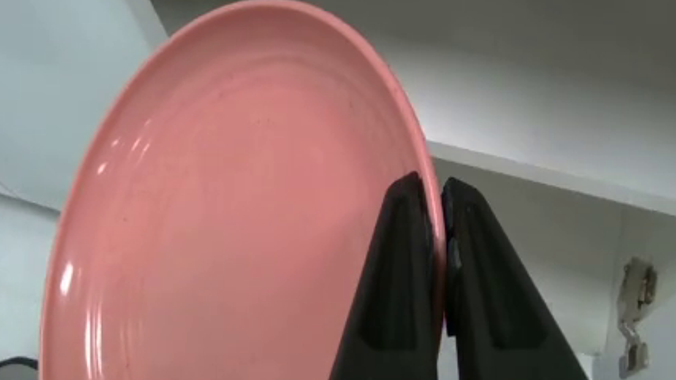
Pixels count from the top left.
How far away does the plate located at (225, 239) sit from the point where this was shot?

roughly 171 mm

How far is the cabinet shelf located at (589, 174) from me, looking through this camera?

roughly 303 mm

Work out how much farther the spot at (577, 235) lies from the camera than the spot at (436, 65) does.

roughly 193 mm

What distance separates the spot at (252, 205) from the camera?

roughly 165 mm

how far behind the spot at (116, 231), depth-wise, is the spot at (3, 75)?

roughly 225 mm

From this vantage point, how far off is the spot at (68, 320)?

roughly 194 mm

